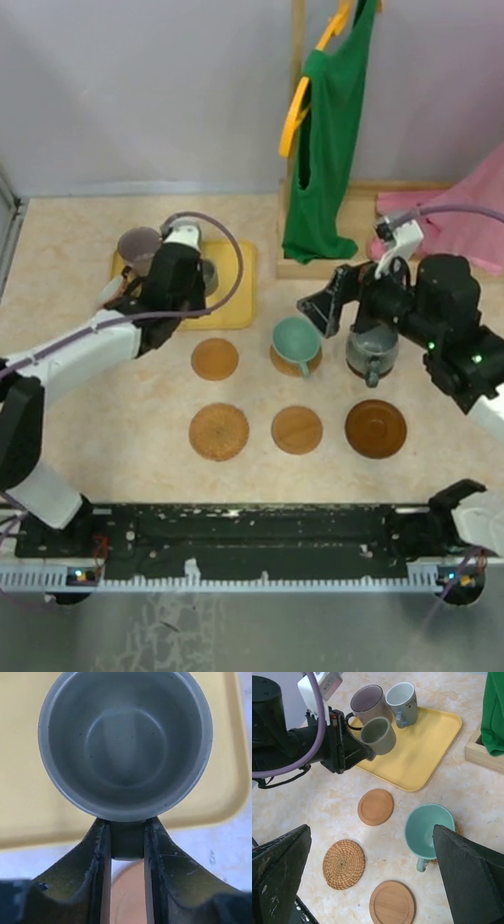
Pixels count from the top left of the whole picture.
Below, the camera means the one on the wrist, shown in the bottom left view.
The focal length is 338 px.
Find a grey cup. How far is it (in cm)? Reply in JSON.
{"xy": [123, 732], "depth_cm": 15.2}
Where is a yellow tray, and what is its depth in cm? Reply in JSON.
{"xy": [2, 771], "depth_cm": 24.9}
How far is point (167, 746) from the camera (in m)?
0.149
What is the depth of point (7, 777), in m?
0.249
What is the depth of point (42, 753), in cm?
12.7
